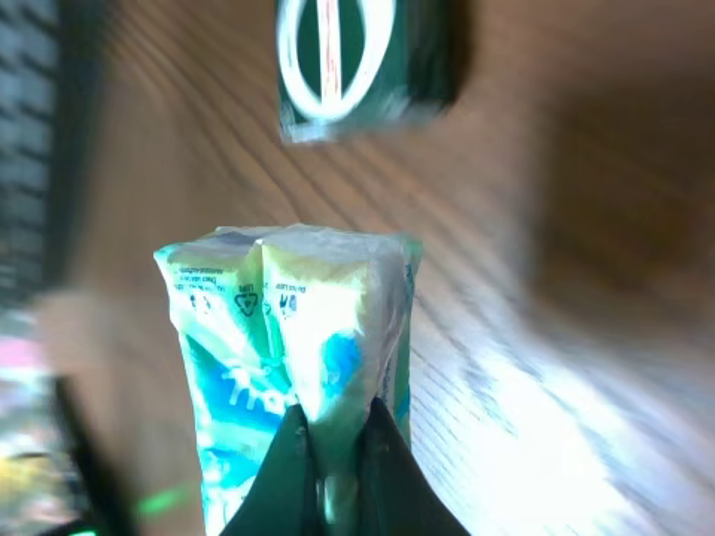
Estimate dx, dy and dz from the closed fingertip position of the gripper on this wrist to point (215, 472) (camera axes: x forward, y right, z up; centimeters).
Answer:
(1.3, -2.5, -1.2)

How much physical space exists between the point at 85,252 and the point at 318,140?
13.63 inches

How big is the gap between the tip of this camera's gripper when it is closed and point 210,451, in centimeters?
3.0

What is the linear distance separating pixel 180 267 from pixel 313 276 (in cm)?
3.2

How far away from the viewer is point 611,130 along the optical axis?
13.3cm

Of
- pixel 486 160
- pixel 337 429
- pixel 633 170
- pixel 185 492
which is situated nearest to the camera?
pixel 337 429

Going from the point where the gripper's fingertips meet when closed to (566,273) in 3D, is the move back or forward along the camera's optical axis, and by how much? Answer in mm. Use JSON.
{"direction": "forward", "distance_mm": 50}

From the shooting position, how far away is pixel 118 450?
448 mm

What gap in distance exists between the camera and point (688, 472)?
0.425 feet

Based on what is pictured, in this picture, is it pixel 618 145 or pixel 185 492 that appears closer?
pixel 618 145

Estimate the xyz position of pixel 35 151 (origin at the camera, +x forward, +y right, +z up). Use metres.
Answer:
(0.367, -0.259, 0.094)

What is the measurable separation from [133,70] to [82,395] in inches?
14.25

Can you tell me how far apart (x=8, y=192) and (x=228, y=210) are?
0.240m

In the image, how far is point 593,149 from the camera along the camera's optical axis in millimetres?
136

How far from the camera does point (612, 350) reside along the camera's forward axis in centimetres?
13.9

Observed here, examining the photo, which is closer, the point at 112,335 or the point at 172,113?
the point at 172,113

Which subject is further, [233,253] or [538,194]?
[538,194]

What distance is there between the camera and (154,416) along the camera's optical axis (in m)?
0.377

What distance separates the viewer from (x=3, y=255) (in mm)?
404

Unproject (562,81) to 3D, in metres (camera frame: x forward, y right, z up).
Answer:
(0.140, 0.057, 0.053)

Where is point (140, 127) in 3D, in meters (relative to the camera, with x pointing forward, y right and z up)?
(0.335, -0.156, 0.101)

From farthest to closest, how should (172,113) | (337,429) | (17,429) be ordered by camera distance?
(17,429) → (172,113) → (337,429)

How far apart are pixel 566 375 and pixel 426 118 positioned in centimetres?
9.6

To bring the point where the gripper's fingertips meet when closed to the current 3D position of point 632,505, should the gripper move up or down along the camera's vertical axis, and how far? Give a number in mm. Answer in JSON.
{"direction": "down", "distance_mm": 32}

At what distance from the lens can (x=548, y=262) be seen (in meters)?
0.148

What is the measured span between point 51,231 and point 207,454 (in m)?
0.414

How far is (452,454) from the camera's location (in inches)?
7.07
